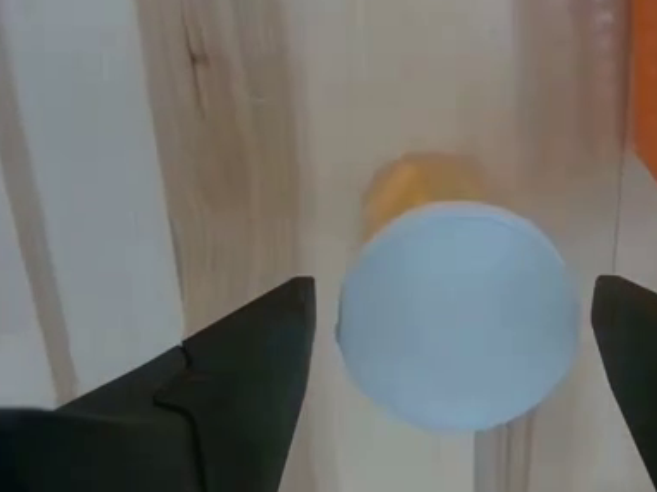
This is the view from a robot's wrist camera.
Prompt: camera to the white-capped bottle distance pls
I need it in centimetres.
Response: 9.9 centimetres

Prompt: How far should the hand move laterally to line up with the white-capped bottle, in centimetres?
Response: left 0.2 centimetres

